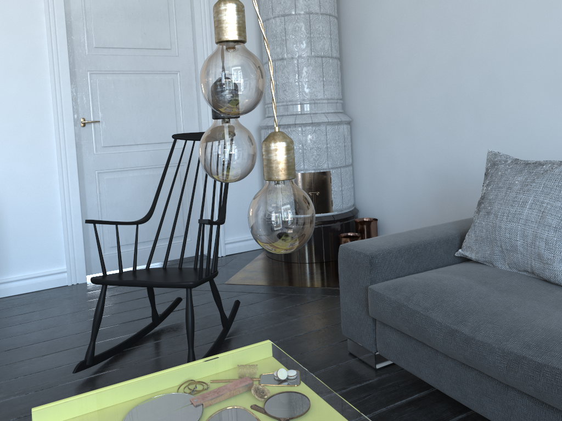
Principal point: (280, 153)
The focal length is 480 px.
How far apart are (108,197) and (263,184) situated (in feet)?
4.04

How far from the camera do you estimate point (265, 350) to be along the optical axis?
34.0 ft

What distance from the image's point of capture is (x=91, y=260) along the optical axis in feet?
11.4

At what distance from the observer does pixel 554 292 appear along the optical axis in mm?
1646

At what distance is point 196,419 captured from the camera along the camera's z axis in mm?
9408

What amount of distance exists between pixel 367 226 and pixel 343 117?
32.7 inches

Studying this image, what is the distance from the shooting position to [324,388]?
35.0 feet

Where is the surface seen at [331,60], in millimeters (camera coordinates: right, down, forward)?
(381, -697, 3623)

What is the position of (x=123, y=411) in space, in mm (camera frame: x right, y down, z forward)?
(-2868, 4729, 8814)

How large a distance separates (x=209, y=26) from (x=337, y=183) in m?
1.58

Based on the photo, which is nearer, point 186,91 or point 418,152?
point 418,152

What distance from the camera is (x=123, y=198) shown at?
11.8 feet

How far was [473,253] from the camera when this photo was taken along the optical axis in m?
2.01

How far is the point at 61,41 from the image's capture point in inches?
130

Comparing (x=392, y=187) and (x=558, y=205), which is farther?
(x=392, y=187)

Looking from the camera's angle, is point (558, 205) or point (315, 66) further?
point (315, 66)

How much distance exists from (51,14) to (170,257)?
1.95m

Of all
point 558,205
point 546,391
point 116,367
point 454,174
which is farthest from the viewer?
point 454,174

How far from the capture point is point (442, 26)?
2965 mm

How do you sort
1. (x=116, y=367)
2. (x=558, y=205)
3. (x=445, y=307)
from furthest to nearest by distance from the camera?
1. (x=116, y=367)
2. (x=558, y=205)
3. (x=445, y=307)

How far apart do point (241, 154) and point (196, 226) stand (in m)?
3.38

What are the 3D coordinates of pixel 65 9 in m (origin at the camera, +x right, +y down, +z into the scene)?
(-1.51, -1.01, 3.38)

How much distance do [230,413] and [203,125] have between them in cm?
804
